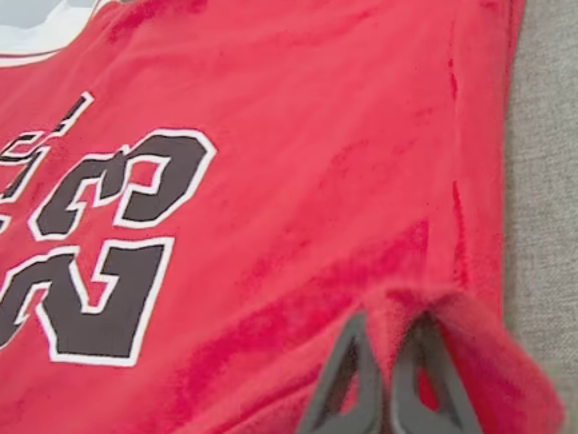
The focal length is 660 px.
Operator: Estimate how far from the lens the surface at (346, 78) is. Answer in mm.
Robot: 242
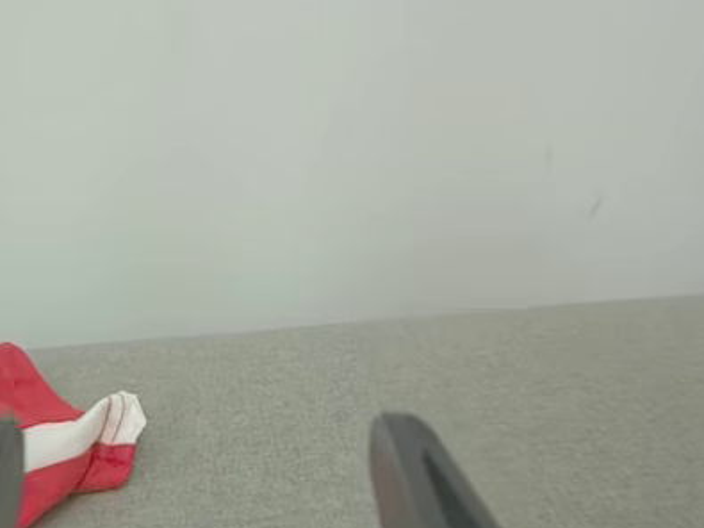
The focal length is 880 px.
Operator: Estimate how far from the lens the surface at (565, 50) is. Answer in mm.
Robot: 588
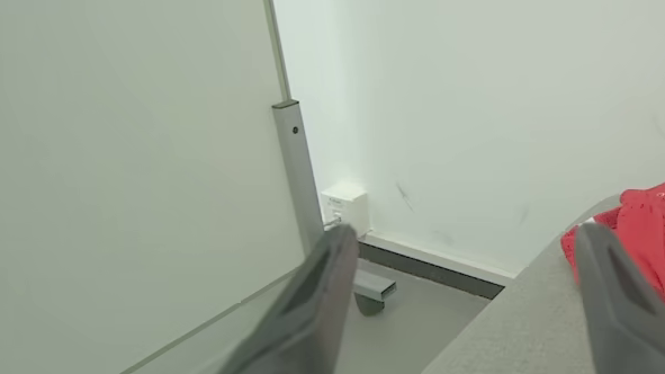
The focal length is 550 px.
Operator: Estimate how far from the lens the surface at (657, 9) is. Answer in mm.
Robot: 602
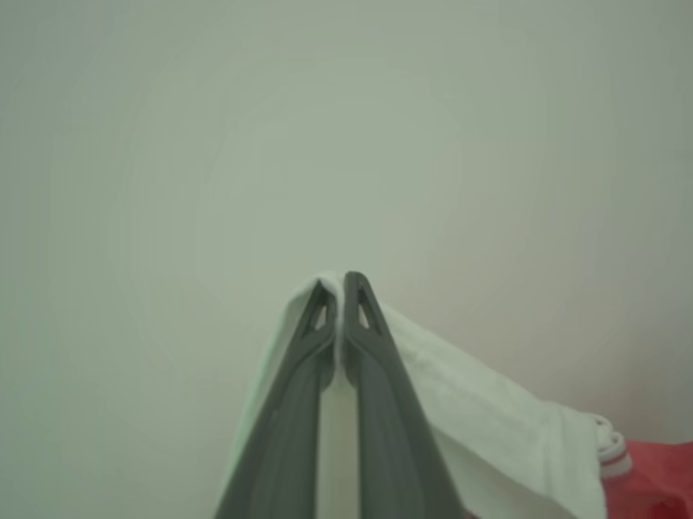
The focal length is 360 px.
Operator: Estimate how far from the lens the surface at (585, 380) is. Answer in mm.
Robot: 302
